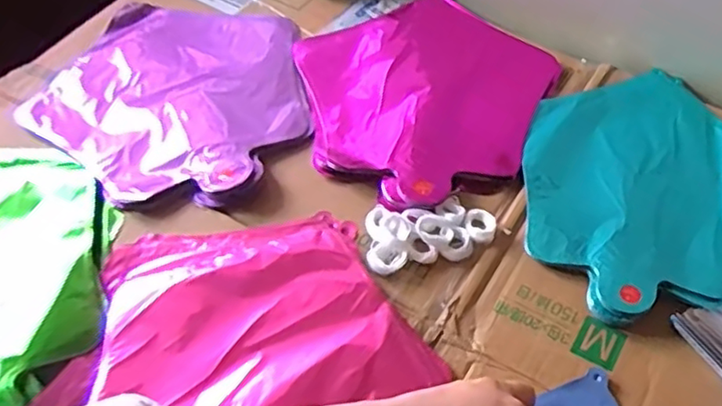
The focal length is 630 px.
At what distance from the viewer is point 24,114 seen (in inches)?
24.58

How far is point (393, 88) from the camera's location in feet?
1.95

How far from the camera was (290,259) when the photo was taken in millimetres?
500

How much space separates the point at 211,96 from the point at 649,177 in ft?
1.31

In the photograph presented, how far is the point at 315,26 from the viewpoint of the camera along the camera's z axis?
67.3cm

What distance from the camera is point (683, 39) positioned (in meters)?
0.59

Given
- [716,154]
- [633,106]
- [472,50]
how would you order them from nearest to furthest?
[716,154]
[633,106]
[472,50]

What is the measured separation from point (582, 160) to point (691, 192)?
9.7cm

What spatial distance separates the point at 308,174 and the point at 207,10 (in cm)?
26.1

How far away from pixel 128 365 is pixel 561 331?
30.6 cm

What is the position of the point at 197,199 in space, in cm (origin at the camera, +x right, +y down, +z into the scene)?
(-12.7, -0.2, 54.9)

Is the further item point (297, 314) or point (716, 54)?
point (716, 54)

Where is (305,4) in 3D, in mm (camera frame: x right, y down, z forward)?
(-53, -209, 703)

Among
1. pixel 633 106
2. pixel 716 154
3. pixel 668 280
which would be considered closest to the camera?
pixel 668 280

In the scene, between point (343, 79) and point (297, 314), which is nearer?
point (297, 314)

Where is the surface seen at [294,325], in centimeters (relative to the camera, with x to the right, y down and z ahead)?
(-4.5, 8.9, 47.0)

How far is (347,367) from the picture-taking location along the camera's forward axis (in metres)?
0.44

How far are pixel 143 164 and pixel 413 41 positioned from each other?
27.0 cm

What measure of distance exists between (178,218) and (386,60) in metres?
0.24

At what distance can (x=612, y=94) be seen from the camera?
1.892ft

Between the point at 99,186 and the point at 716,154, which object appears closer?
the point at 716,154

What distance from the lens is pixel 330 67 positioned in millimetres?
625

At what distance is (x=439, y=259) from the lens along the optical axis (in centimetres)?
49.2
